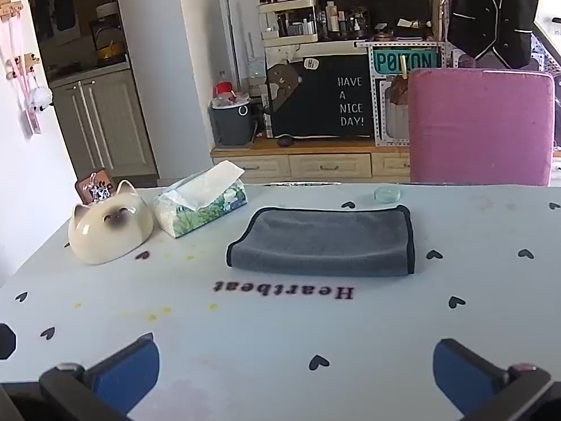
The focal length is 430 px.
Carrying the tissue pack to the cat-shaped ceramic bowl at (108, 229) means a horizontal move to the left in the frame.
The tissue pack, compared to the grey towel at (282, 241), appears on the left side in the image.
